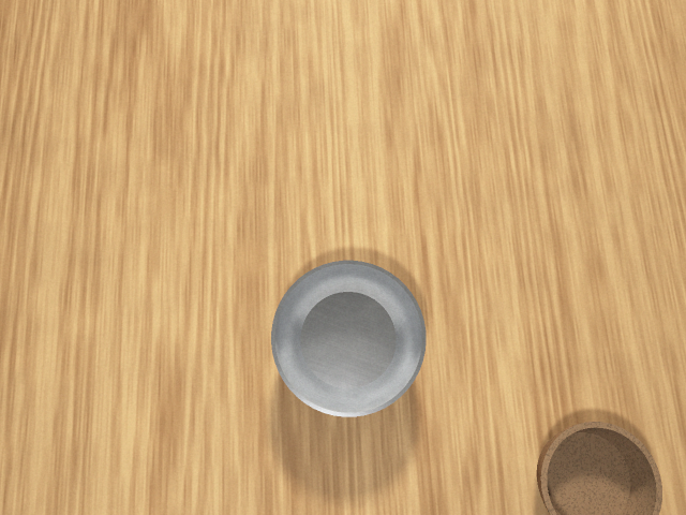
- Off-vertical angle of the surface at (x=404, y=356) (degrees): 36
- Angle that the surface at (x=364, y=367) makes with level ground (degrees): 0
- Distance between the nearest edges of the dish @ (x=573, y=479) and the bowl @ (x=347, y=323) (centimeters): 12
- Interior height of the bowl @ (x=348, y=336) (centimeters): 4
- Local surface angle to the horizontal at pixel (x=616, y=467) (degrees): 0
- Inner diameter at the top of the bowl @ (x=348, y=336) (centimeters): 12
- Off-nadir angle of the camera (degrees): 13
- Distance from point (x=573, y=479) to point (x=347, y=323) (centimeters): 23
